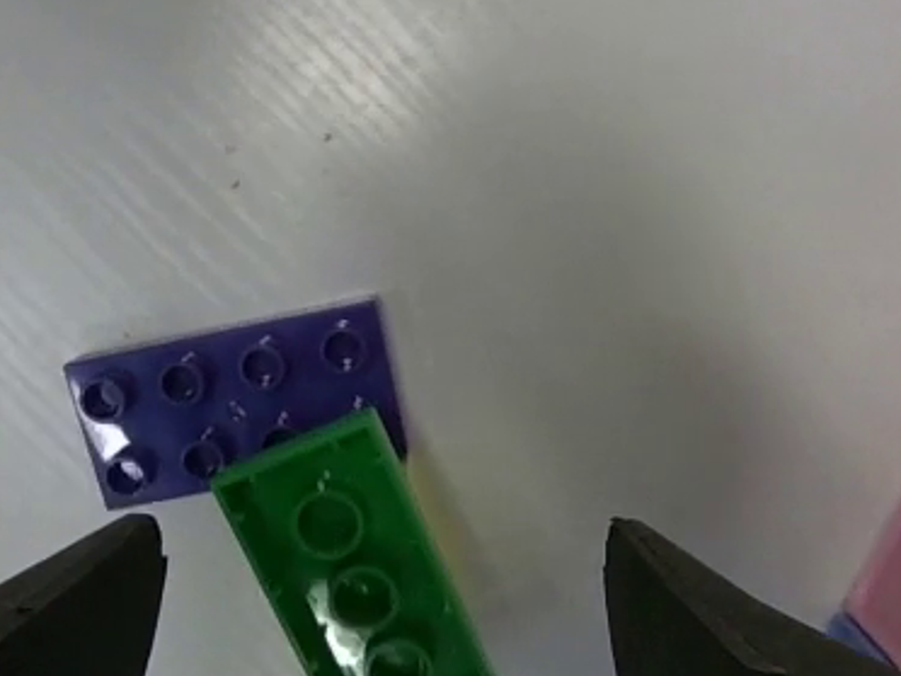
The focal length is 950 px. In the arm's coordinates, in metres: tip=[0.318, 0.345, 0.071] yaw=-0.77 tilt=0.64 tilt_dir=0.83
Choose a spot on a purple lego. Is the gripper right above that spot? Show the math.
Purple lego: pixel (238, 413)
Where the gripper would land: (388, 491)
Error right in the picture ~ -0.031 m
Error up in the picture ~ 0.010 m
Picture right, in the arm's axes = (cos(yaw), sin(yaw)) = (cos(-0.77), sin(-0.77)) = (0.718, -0.696)
Picture up, in the arm's axes = (-sin(yaw), cos(yaw)) = (0.696, 0.718)
Move = error right * picture right + error up * picture up = -0.031 * (0.718, -0.696) + 0.010 * (0.696, 0.718) = (-0.015, 0.029) m
Target = tip + move = (0.318, 0.345) + (-0.015, 0.029) = (0.303, 0.374) m
Distance to move = sqrt((-0.015)**2 + 0.029**2) = 0.033 m
Lined up (within 0.02 m)? 0.033 >= 0.02, so no
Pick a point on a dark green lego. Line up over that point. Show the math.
Dark green lego: pixel (359, 597)
Where the gripper would land: (388, 491)
Error right in the picture ~ -0.005 m
Error up in the picture ~ -0.020 m
Picture right, in the arm's axes = (cos(yaw), sin(yaw)) = (cos(-0.77), sin(-0.77)) = (0.718, -0.696)
Picture up, in the arm's axes = (-sin(yaw), cos(yaw)) = (0.696, 0.718)
Move = error right * picture right + error up * picture up = -0.005 * (0.718, -0.696) + (-0.020) * (0.696, 0.718) = (-0.018, -0.011) m
Target = tip + move = (0.318, 0.345) + (-0.018, -0.011) = (0.300, 0.334) m
Distance to move = sqrt((-0.018)**2 + (-0.011)**2) = 0.021 m
Lined up before moving (within 0.02 m)? 0.021 >= 0.02, so no
